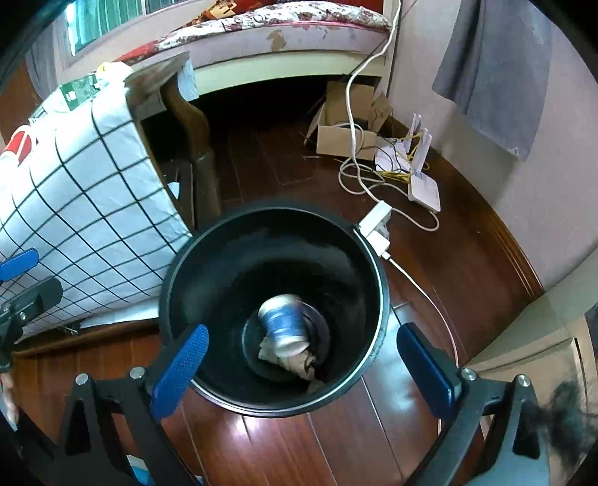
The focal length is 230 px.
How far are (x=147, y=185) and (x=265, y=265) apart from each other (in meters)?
0.229

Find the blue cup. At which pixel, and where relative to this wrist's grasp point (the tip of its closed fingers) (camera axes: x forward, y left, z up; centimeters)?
(282, 325), offset (22.8, 3.1, -7.3)

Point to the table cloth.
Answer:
(86, 209)

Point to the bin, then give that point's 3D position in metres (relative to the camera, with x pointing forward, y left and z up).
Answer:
[209, 277], at (0.303, 0.127, -0.027)

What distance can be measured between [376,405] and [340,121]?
0.943 m

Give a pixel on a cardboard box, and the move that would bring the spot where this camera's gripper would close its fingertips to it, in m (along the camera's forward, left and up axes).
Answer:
(344, 138), offset (0.533, -0.139, 0.421)

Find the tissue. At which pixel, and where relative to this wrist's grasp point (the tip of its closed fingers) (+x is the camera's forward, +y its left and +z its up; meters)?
(295, 361), offset (0.214, 0.010, -0.130)

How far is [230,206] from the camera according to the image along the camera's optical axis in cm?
62.5

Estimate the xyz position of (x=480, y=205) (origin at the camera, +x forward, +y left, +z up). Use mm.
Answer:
(548, -563, 165)

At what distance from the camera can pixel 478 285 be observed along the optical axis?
1.540 feet

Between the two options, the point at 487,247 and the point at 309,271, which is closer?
the point at 309,271

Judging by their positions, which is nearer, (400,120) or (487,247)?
(487,247)

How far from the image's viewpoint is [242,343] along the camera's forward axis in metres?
0.378

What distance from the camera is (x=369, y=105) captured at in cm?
75.2

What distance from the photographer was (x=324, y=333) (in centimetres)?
38.7

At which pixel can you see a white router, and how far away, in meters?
(422, 187), 0.595 meters

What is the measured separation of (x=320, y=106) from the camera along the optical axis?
83.6 cm

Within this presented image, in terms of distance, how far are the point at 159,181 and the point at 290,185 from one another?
51.8 cm

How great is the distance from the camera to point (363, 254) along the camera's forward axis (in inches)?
9.58

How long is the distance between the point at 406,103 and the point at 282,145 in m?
0.530

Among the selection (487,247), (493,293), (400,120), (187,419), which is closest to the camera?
(187,419)

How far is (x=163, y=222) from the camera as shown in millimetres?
214

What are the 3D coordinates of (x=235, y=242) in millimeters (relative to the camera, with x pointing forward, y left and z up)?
(306, 90, 21)
